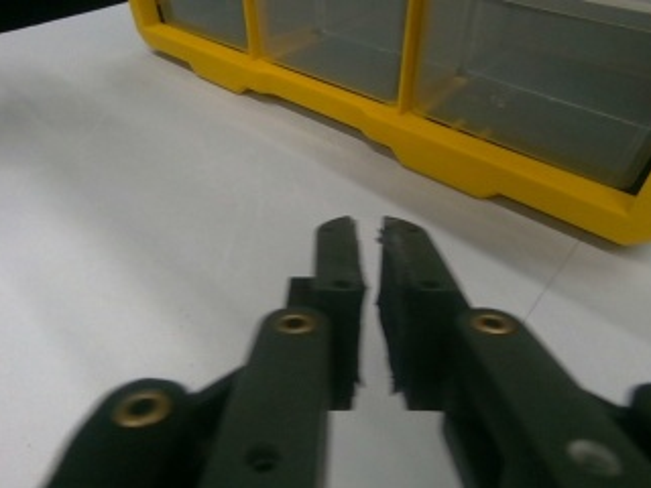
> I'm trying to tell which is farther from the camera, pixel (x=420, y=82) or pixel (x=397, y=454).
Pixel (x=420, y=82) is farther.
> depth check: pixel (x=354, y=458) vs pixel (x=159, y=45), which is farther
Pixel (x=159, y=45) is more distant.
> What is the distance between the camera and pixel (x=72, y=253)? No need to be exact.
Pixel (x=72, y=253) sits about 20 cm away.
